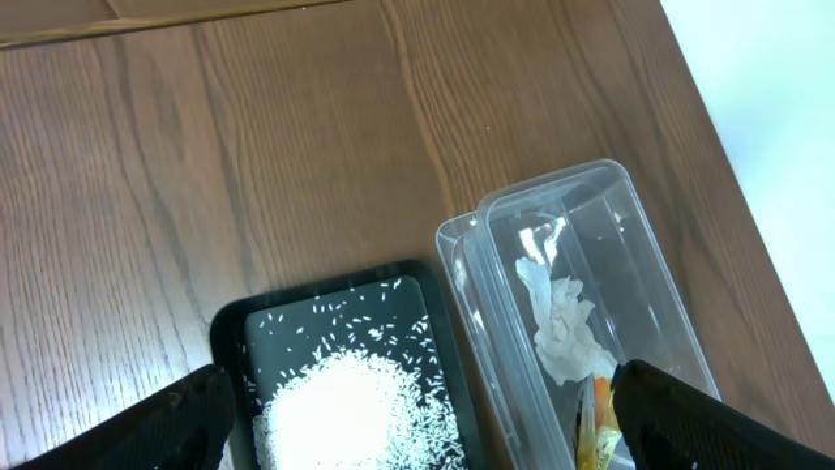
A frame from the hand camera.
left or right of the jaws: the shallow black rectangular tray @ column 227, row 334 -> Left, I think.
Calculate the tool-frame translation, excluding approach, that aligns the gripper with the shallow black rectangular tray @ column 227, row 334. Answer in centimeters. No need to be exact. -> Shift 16 cm left and 16 cm down.
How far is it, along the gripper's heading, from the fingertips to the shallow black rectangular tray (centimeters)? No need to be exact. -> About 21 cm along the axis.
